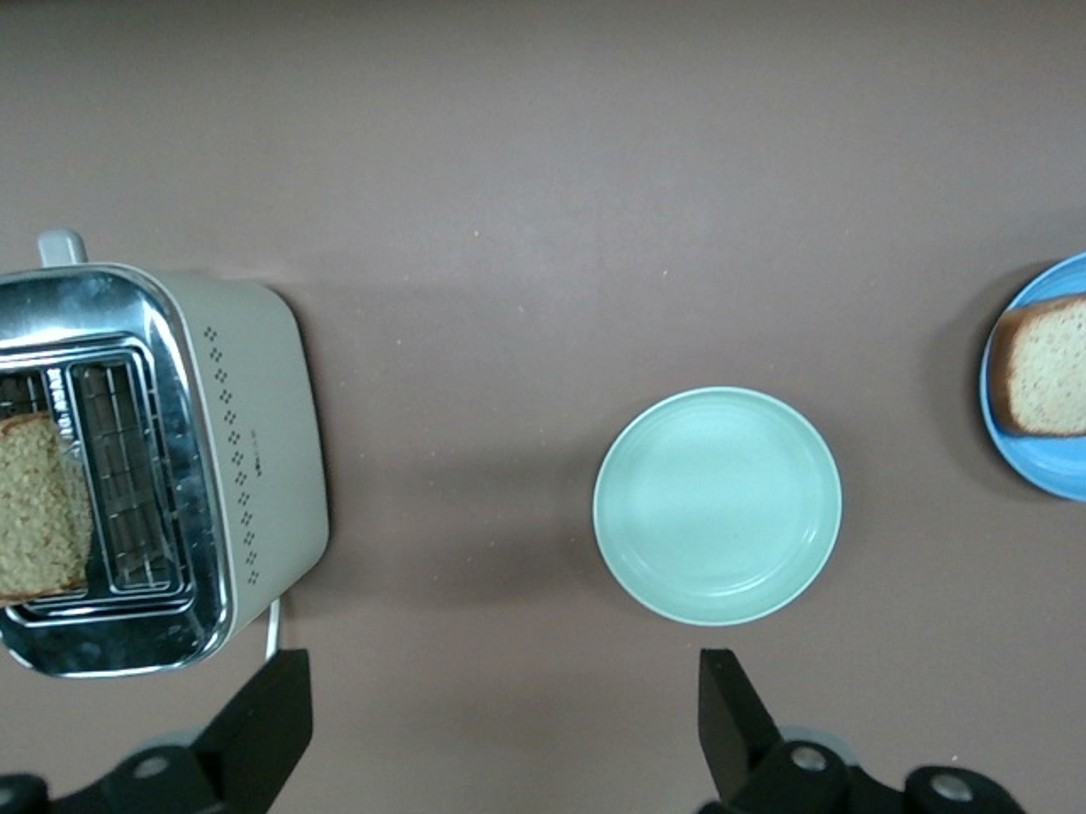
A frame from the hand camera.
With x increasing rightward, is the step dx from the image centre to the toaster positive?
no
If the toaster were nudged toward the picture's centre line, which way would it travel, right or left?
right
